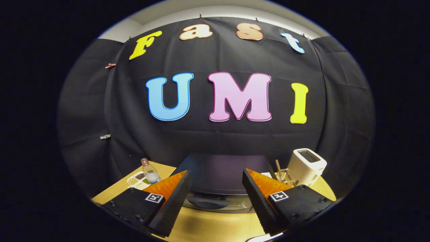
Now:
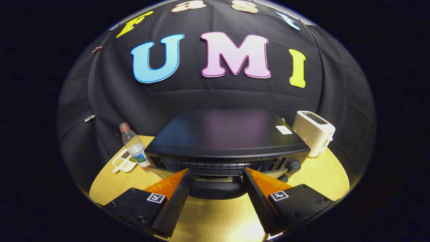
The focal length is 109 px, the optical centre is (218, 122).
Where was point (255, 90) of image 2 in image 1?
[257, 133]
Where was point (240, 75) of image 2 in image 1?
[243, 120]
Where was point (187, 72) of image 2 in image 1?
[197, 115]
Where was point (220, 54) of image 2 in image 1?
[225, 99]
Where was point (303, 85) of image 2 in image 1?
[304, 121]
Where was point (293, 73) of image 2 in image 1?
[294, 110]
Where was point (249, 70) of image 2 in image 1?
[251, 114]
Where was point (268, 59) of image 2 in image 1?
[270, 100]
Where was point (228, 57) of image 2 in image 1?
[233, 101]
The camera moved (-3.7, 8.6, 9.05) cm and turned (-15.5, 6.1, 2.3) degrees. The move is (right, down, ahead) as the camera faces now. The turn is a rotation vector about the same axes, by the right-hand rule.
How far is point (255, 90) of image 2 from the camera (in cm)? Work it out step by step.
Match in image 1: (257, 133)
Lens distortion: too large to triangulate
Depth by eye: about 51.4 cm
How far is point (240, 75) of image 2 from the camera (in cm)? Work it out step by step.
Match in image 1: (243, 120)
Lens distortion: too large to triangulate
Depth by eye: about 48.0 cm
